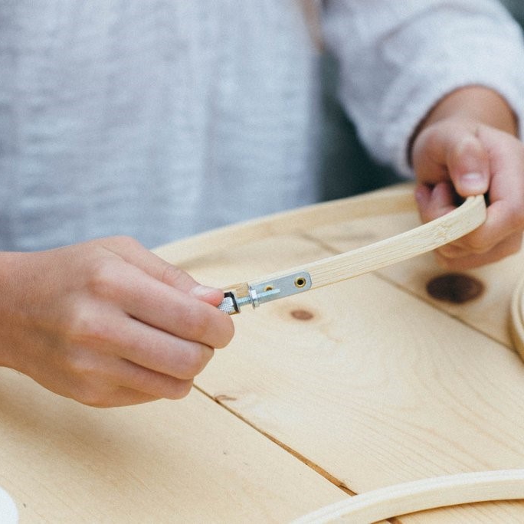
**Straight-line distance, the spot at <145, 352> to the wooden embroidery hoop @ <361, 256>? Report lengths in centimetres. A rough figure will do. Just the number.**
11

**Is the spot at <283, 232> nearer the camera than the wooden embroidery hoop @ <361, 256>, or is it the reverse?**
wooden embroidery hoop @ <361, 256>

**Measure the straight-line distance from the spot at <471, 409> to the spot at <28, 427>. Report lengths in centimetres. A rough figure will do. Just the number.**
23

**What depth would a depth sensor at the camera report for the spot at <145, 352>? Report lengths in centimetres. A rough figure will do. Just the number.**
61

